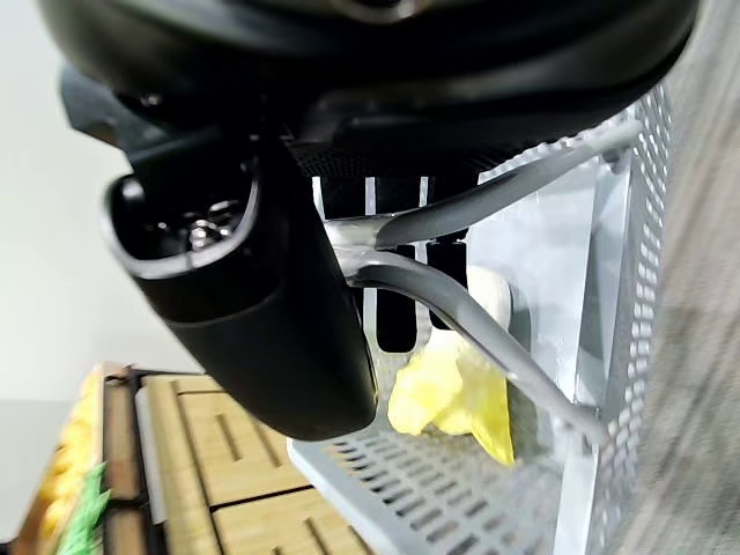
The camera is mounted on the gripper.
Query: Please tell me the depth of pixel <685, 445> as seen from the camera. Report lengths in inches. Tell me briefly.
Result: 20.6 inches.
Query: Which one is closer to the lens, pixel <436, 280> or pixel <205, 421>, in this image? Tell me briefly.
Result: Pixel <436, 280> is closest.
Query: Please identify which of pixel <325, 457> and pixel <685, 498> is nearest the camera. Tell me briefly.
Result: The closer one is pixel <325, 457>.
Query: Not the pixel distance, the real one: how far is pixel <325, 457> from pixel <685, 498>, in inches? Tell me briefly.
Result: I'd say 22.7 inches.
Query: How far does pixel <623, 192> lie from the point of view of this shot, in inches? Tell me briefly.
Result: About 6.8 inches from the camera.
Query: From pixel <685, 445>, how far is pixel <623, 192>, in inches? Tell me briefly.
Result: Straight line: 22.7 inches.
